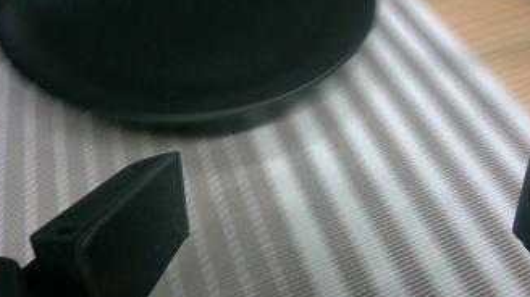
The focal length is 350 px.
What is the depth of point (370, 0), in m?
0.202
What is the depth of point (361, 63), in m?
0.213
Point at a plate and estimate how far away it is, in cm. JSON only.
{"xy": [186, 34], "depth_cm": 20.8}
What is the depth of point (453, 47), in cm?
22.6
